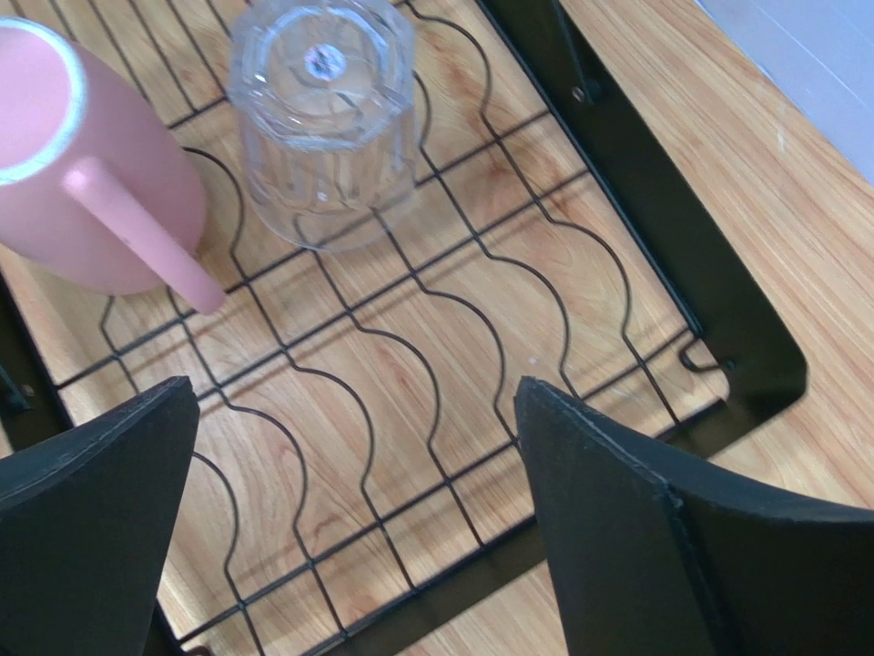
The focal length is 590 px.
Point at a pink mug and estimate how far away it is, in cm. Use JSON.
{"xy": [47, 151], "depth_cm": 18.2}
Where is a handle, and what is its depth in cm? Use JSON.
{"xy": [92, 185], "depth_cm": 18.9}
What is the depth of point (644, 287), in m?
0.299
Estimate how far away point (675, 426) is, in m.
0.276
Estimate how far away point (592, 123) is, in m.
0.275
